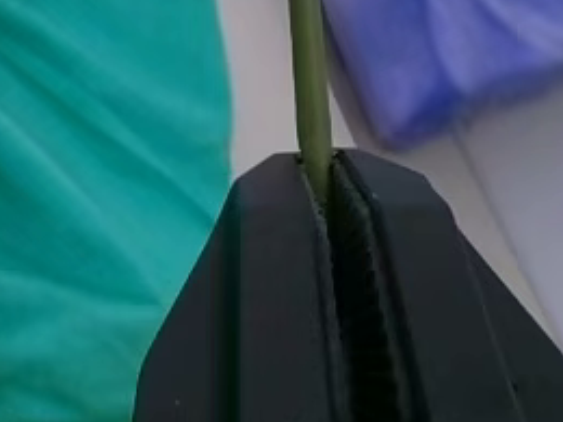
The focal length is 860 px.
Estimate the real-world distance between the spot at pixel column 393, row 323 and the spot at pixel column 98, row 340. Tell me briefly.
Looks like 6.7 inches.
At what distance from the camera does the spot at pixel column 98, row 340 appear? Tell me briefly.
Around 9.0 inches.
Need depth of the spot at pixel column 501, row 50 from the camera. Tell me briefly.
About 19.0 inches from the camera.
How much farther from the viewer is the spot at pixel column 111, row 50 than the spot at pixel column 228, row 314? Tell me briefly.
It's 9.5 inches deeper.
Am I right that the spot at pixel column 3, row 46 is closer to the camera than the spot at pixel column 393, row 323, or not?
no
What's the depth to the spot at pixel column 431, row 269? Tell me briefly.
Maybe 2.9 inches.
